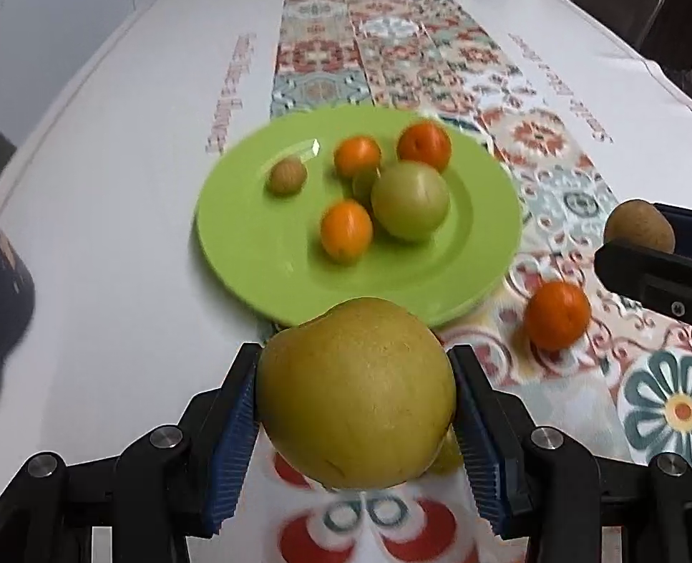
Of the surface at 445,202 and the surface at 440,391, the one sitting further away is the surface at 445,202.
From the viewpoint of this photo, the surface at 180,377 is 23.2 cm away.
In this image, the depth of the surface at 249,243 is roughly 27.4 cm.
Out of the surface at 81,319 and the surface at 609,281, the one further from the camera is the surface at 81,319.
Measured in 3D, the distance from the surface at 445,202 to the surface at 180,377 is 18.8 cm.
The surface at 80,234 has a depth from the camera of 29.9 cm.
